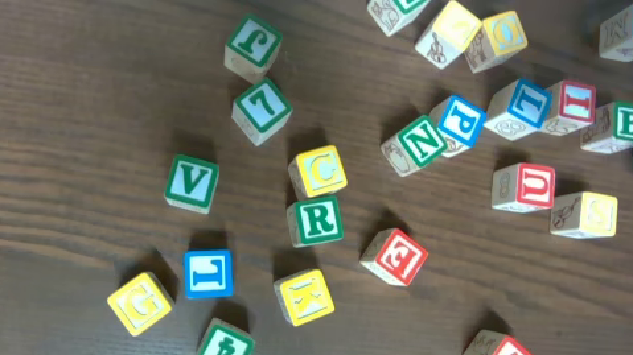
- Would the cube @ (139,301) go between two walls 5.4 cm apart? Write 1 for yes and 0 for no.
- 1
- From this vantage point, how far off is the cube @ (139,301)? A rough figure will do.
- It's 27 cm away.
